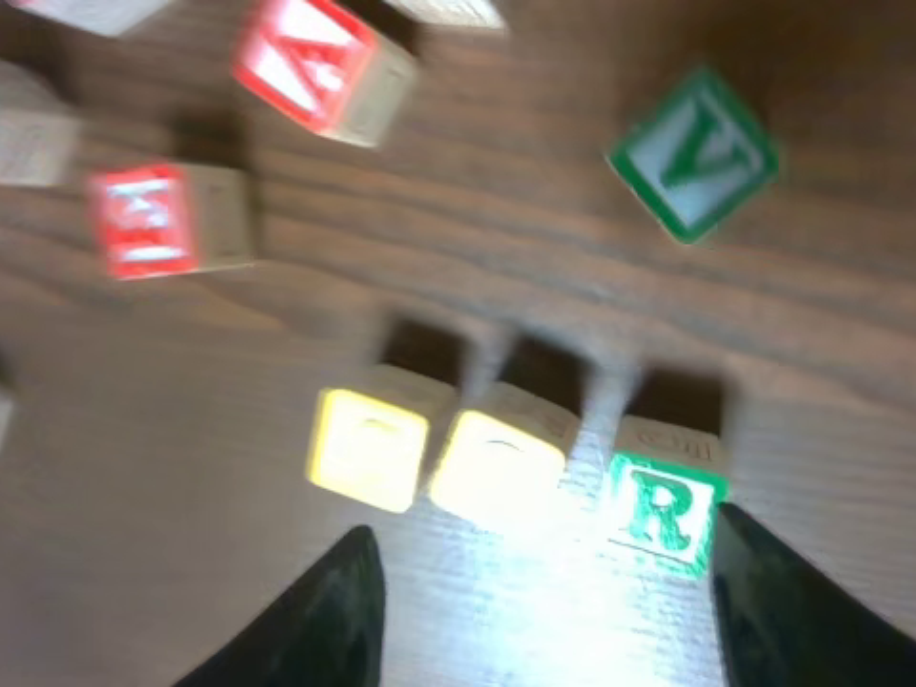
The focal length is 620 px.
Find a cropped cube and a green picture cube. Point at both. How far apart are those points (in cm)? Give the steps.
Cropped cube: at (172, 208), depth ≈ 17.1 cm
Green picture cube: at (668, 485), depth ≈ 15.7 cm
Gap in the image plane ≈ 15.3 cm
Depth gap = 17.1 − 15.7 = 1.4 cm
Total distance = √(gap in the image plane² + depth gap²) = √(15.3² + 1.4²) = 15.4 cm
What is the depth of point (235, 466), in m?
0.220
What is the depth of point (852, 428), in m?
0.174
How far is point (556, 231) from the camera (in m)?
0.181
